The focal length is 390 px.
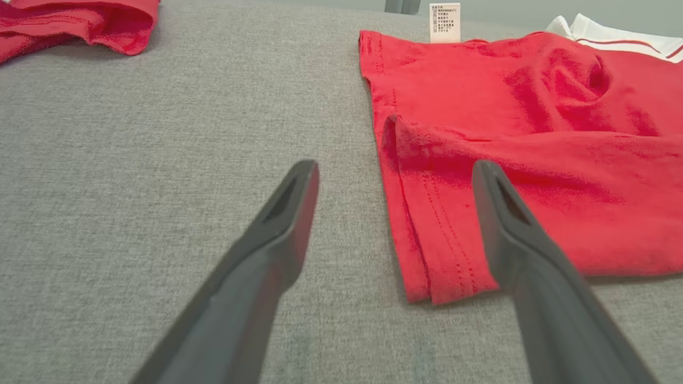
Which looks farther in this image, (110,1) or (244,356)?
(110,1)

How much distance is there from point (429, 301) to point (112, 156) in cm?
17.1

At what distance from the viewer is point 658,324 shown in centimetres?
16.5

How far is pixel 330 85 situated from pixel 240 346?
219 mm

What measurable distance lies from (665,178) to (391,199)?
15.7 centimetres

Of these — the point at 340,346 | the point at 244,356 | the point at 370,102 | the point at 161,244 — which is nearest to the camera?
the point at 244,356

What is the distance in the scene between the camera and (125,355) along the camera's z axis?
15.1 cm

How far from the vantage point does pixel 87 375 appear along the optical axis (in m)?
0.146

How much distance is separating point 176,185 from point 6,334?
0.269 ft

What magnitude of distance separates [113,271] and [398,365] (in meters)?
0.119

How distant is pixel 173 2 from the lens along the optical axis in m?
0.357

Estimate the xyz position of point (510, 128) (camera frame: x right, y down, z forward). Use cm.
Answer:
(10.8, -4.1, 23.9)

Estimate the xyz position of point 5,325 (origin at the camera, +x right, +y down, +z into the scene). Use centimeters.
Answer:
(-12.2, 4.8, 15.4)

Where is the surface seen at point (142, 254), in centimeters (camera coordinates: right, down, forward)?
(-8.3, 2.6, 17.5)

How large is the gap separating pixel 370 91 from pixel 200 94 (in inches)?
4.27

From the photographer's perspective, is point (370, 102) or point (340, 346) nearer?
point (340, 346)

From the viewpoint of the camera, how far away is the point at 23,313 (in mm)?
157

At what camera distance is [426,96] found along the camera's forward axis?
0.257 meters

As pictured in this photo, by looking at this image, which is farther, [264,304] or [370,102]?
[370,102]

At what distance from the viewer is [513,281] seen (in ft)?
0.265

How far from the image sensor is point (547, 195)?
0.625ft

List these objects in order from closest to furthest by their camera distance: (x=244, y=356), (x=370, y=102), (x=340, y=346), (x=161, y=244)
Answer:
(x=244, y=356), (x=340, y=346), (x=161, y=244), (x=370, y=102)

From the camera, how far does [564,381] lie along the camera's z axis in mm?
60
